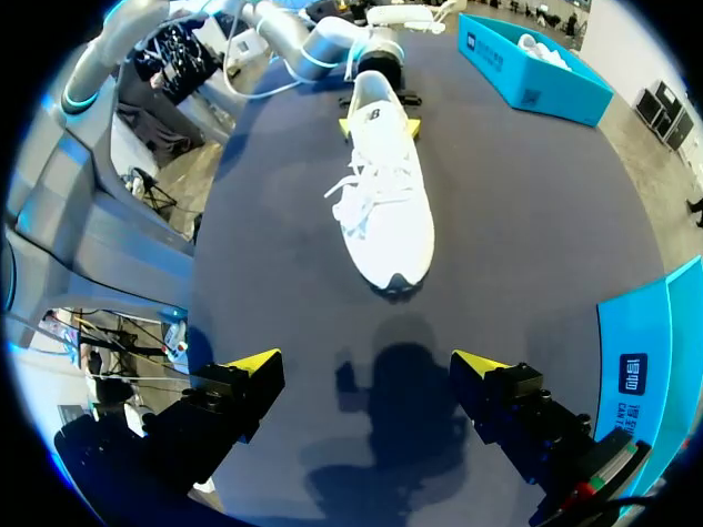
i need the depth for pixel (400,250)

Somewhere near 8.4 in.

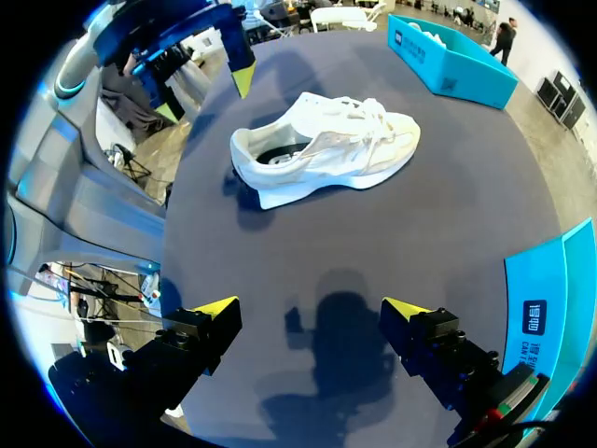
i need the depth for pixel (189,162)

Somewhere near 14.7 in.

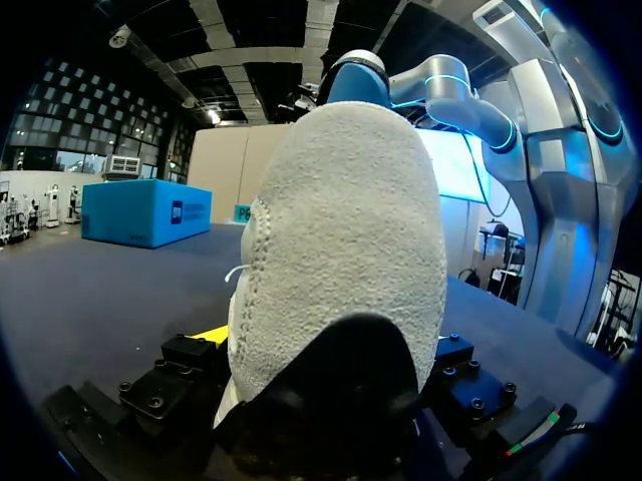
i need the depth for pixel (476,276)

Somewhere near 84.8 in.

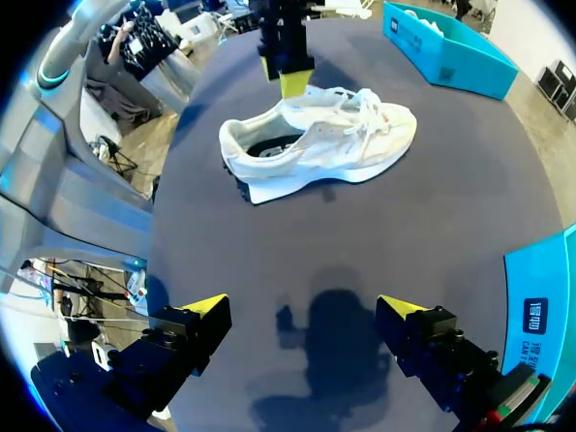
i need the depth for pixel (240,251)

Somewhere near 11.4 in.

